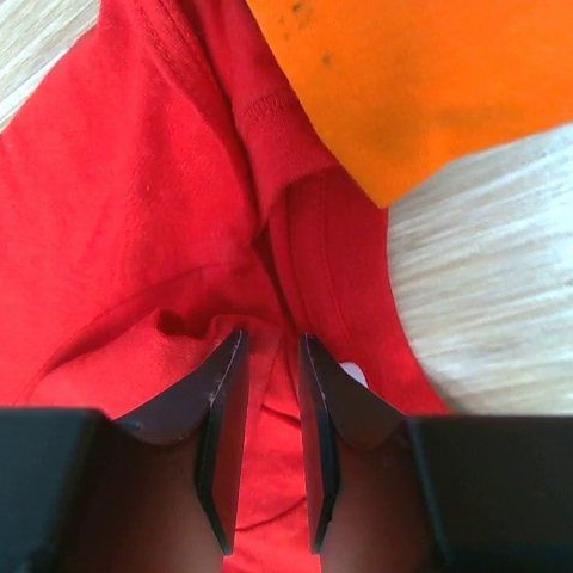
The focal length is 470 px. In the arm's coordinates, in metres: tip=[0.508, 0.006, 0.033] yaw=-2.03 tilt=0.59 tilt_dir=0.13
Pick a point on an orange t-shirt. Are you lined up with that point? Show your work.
Orange t-shirt: at (457, 72)
Spot straight below the gripper: (273, 339)
Gap right in the image ≈ 0.045 m
Gap up in the image ≈ 0.078 m
Image right, in the arm's axes = (cos(yaw), sin(yaw)) = (cos(-2.03), sin(-2.03)) = (-0.443, -0.896)
Image up, in the arm's axes = (-sin(yaw), cos(yaw)) = (0.896, -0.443)
Move = gap right * image right + gap up * image up = 0.045 * (-0.443, -0.896) + 0.078 * (0.896, -0.443) = (0.050, -0.075) m
Goal = tip + move = (0.508, 0.006) + (0.050, -0.075) = (0.558, -0.069) m
Length of the move = sqrt(0.050^2 + (-0.075)^2) = 0.090 m
Lined up (within 0.02 m)? 0.090 >= 0.02, so no
